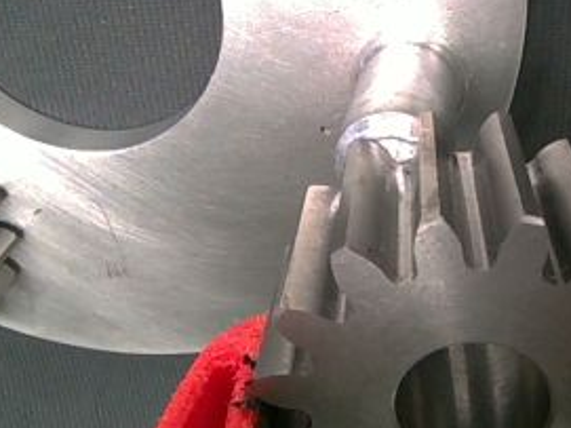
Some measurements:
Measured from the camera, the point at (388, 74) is 0.107 meters away.
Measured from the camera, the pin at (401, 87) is 0.103 meters away.
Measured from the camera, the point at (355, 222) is 0.074 meters away.
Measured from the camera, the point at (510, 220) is 0.068 meters away.
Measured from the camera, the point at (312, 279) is 0.078 meters away.
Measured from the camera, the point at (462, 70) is 0.113 meters away.
